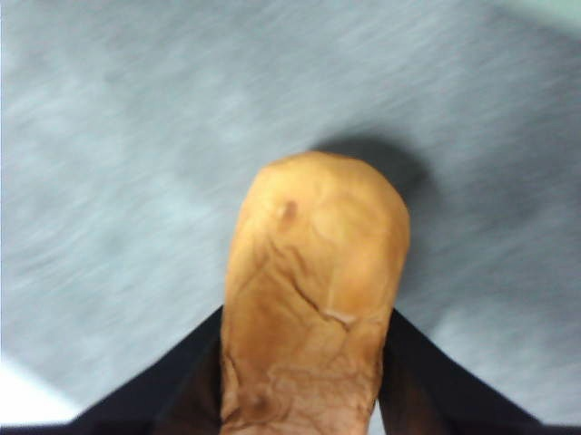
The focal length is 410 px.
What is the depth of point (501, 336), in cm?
12.9
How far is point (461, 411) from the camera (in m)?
0.069
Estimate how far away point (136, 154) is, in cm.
15.3
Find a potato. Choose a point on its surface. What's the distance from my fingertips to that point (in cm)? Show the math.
Where the fingertips would meet: pixel (301, 314), depth ≈ 12.3 cm
Potato: pixel (313, 290), depth ≈ 9.2 cm
Forward = object depth - fingertip depth = 9.2 - 12.3 = -3.1 cm
Right of the fingertips ≈ 0.3 cm
Down from the fingertips ≈ -1.3 cm
Straight-line distance = sqrt(forward^2 + right^2 + down^2) = sqrt((-3.1)^2 + 0.3^2 + (-1.3)^2) = 3.4 cm
